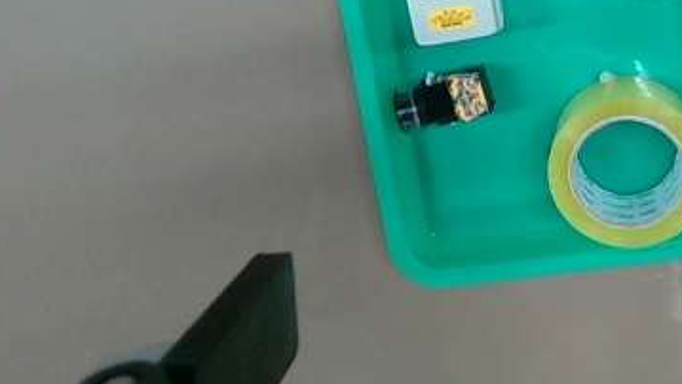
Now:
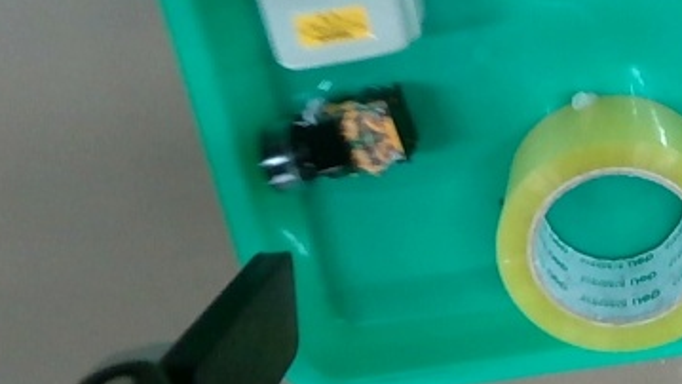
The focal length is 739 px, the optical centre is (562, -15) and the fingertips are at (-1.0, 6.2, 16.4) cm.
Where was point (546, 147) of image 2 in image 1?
[581, 106]
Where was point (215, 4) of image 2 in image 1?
[372, 6]
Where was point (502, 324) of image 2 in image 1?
[546, 237]
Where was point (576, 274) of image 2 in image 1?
[599, 199]
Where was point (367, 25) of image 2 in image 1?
[472, 17]
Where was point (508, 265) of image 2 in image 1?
[555, 182]
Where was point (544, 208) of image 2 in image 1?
[579, 143]
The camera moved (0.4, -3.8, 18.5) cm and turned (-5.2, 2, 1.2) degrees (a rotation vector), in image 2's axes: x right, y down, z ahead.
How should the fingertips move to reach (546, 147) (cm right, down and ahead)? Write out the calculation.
Match in image 1: (581, 106)
Lens distortion: small
Corrected for the turn = (581, 106) rotated by (5.2, -2, -1.2) degrees = (557, 38)
Shift in y = 38 - 147 = -109 px
Pixels from centre = 38 - (-15) = 53 px
Depth = (focal length × move down - pixels from centre × move ahead) / shift = (739 × (-3.8) - 53 × 18.5) / (-109) = (-2808.2 - 980.5) / (-109) = -3788.7 / (-109) = 34.8 cm
Right of the camera = (x - centre x) × depth / focal length = (546 - 562) × 34.8 / 739 = -0.8 cm
Down from the camera = (y - centre y) × depth / focal length = (147 - (-15)) × 34.8 / 739 = 7.6 cm
Offset = (right, down, depth) - fingertips = (-0.8, 7.6, 34.8) - (-1.0, 6.2, 16.4) = (0.2, 1.4, 18.4) cm
Would the fingertips close on that exact spot? no
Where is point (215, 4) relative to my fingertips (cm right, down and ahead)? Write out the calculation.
Match in image 1: (372, 6)
Lens distortion: small
Corrected for the turn = (372, 6) rotated by (5.2, -2, -1.2) degrees = (344, -57)
Shift in x = 344 - 215 = 129 px
Pixels from centre = 344 - 562 = -218 px
Depth = (focal length × move right - pixels from centre × move ahead) / shift = (739 × 0.4 - (-218) × 18.5) / 129 = (295.6 - (-4033)) / 129 = 4328.6 / 129 = 33.6 cm
Right of the camera = (x - centre x) × depth / focal length = (215 - 562) × 33.6 / 739 = -15.8 cm
Down from the camera = (y - centre y) × depth / focal length = (4 - (-15)) × 33.6 / 739 = 0.9 cm
Offset = (right, down, depth) - fingertips = (-15.8, 0.9, 33.6) - (-1.0, 6.2, 16.4) = (-14.8, -5.3, 17.2) cm
Would the fingertips close on that exact spot? no
